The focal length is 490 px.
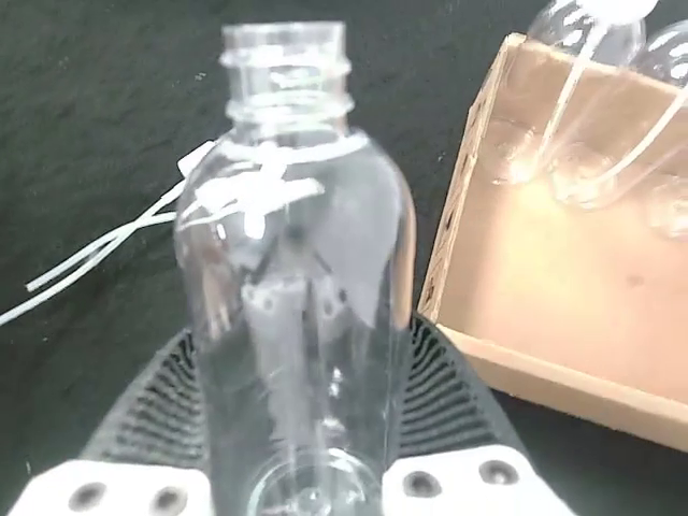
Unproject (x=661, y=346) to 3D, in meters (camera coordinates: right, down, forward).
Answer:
(0.158, 0.046, 0.239)

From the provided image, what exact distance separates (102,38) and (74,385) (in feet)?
0.64

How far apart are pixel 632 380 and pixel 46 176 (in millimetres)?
305

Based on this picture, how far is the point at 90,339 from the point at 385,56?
0.21 meters

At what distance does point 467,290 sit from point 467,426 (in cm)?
14.3

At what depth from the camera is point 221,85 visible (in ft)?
0.89

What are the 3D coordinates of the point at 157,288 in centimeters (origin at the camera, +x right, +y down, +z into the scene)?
(-8.4, 1.7, 22.9)

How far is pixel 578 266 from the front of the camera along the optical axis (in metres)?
0.25

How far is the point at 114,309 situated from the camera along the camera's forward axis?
0.23m

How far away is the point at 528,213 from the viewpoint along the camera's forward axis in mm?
262

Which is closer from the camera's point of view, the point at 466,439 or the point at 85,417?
the point at 466,439

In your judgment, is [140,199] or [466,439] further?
[140,199]

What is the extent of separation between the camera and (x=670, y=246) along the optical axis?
25.6 cm

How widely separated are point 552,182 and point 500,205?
0.03 meters

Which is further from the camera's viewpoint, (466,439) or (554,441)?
(554,441)

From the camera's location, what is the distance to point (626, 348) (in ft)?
0.78

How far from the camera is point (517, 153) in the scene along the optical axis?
10.74 inches

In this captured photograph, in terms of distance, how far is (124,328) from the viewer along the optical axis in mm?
221

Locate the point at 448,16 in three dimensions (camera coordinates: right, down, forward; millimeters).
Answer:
(67, -141, 295)

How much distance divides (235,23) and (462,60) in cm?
13.5

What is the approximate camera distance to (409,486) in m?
0.10
